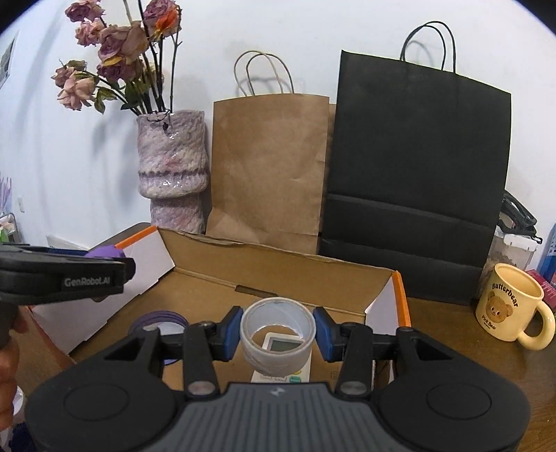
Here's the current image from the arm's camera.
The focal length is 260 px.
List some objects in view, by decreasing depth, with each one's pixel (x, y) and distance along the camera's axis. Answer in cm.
1. pink textured vase: [173, 168], 38.2 cm
2. brown paper bag: [269, 151], 37.8 cm
3. open cardboard box: [209, 276], 35.5 cm
4. black paper bag: [418, 162], 28.1 cm
5. purple tape roll: [168, 322], 25.8 cm
6. white digital device: [273, 341], 24.3 cm

